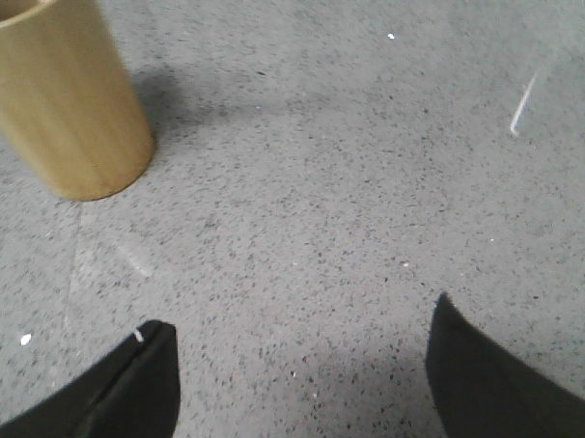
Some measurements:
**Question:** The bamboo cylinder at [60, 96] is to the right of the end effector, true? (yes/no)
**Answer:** no

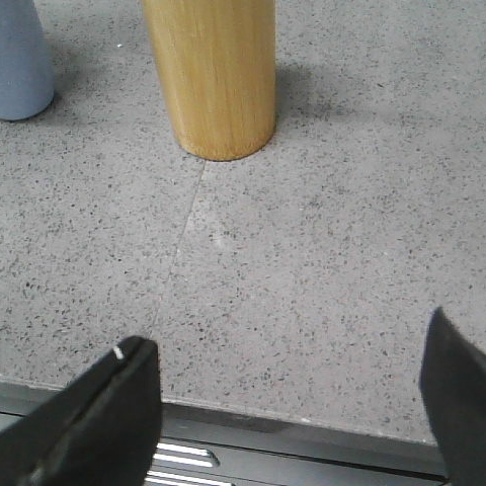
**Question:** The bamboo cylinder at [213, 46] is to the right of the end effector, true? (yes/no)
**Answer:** no

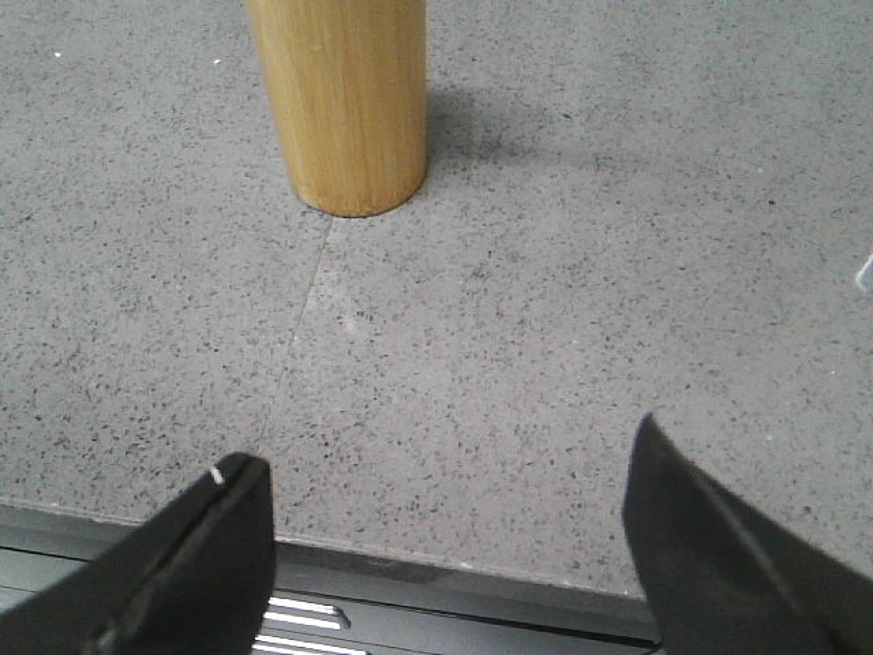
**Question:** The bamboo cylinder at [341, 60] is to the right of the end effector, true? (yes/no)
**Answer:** no

